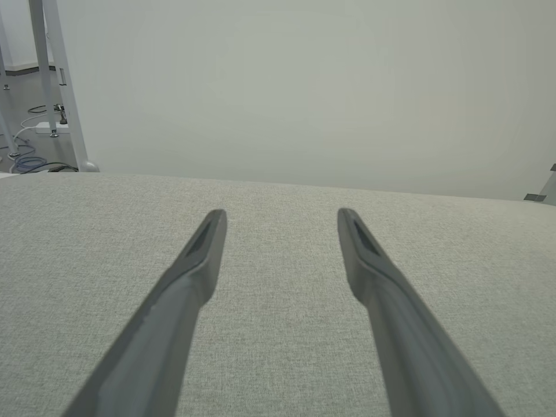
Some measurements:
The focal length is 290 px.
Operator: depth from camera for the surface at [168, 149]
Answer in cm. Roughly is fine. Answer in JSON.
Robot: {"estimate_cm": 66}
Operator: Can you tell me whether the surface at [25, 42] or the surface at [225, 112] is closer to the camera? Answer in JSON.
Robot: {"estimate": "surface at [225, 112]"}
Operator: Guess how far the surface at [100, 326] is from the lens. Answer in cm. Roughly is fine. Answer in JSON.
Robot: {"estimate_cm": 21}
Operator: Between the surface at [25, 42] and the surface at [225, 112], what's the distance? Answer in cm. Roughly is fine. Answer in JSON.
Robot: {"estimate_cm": 289}
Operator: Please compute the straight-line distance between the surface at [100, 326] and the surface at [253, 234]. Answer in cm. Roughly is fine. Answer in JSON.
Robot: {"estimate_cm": 17}
